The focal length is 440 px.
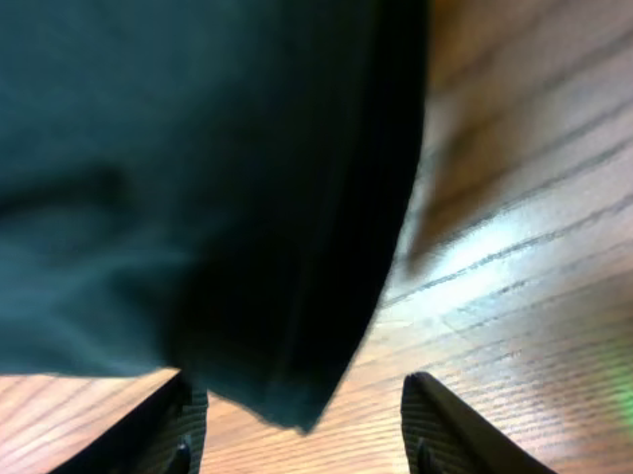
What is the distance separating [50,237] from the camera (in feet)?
0.356

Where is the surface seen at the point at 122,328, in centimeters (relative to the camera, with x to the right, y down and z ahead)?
(-5.9, 2.8, 13.1)

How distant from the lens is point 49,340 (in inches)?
5.49

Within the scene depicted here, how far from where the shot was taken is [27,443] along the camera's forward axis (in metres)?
0.210

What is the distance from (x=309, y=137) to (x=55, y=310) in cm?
9.8

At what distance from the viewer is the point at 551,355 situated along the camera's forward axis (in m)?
0.117

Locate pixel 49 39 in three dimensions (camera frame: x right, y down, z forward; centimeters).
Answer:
(-5.0, -3.7, 7.8)

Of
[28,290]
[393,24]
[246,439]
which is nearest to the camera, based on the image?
[393,24]

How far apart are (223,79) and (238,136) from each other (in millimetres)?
11

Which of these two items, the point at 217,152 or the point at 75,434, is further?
the point at 75,434

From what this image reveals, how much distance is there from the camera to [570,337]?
0.368 ft

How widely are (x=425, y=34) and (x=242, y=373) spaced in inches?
3.95

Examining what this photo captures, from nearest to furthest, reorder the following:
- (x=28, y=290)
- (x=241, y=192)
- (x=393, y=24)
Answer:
(x=393, y=24), (x=241, y=192), (x=28, y=290)

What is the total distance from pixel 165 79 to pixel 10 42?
3.1cm

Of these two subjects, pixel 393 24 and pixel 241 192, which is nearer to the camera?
pixel 393 24

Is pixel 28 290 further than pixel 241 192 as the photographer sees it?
Yes

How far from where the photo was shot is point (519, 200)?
0.091 metres

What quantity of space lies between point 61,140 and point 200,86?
0.036m

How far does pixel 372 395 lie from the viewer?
0.140 meters

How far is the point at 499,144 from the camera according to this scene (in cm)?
8.4

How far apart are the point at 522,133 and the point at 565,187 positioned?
15mm

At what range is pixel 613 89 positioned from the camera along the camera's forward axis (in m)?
0.075

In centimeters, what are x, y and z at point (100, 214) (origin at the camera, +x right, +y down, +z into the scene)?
(-5.2, -0.6, 10.3)
